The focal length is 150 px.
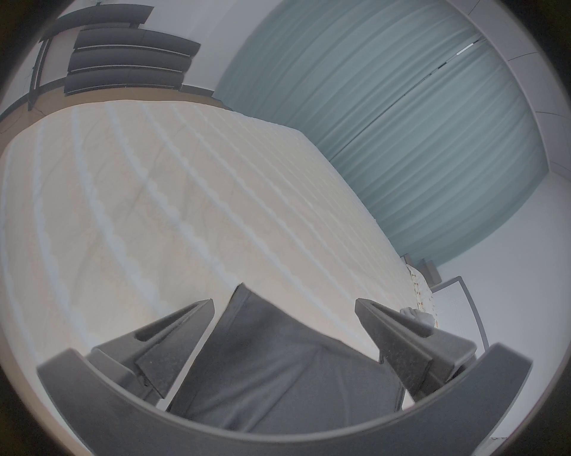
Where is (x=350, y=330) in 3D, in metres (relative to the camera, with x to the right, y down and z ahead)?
(0.136, 0.213, 0.270)

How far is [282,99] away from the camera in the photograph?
4.051 feet

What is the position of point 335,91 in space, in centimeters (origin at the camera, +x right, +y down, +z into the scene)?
(43.6, -119.7, 103.6)

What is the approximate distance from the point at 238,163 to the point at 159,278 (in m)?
0.28

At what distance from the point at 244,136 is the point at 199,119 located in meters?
0.14

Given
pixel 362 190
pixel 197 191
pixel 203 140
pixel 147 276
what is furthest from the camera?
pixel 362 190

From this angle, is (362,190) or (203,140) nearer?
(203,140)

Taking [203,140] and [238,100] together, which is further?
[238,100]

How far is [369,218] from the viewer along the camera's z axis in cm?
96.2

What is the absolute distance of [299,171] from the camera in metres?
0.54

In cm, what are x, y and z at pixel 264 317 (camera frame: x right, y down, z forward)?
(-2.5, 11.1, 17.5)

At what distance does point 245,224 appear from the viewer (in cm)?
24.5

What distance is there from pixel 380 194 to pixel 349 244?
1104 millimetres

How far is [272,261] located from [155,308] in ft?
0.56

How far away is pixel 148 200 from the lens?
0.15 m

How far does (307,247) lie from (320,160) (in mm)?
776

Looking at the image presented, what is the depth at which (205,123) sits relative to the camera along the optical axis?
1.055ft

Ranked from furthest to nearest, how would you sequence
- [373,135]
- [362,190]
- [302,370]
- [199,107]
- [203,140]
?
[362,190]
[373,135]
[199,107]
[203,140]
[302,370]

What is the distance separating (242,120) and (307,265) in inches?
21.27

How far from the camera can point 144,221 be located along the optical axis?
140 millimetres

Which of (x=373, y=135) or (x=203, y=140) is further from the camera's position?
(x=373, y=135)

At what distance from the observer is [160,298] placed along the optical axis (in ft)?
0.39

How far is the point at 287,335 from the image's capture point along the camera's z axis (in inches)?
7.01
